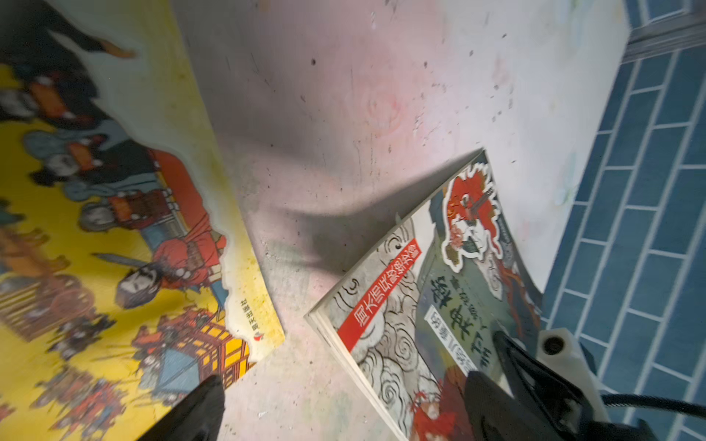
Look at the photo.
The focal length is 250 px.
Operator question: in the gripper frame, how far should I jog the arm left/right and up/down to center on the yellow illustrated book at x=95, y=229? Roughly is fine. Left by 9 cm / up by 5 cm.
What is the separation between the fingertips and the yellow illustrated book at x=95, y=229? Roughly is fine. 11 cm.
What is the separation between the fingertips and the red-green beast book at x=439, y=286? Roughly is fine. 11 cm.
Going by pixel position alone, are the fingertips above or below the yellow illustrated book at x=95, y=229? Below.
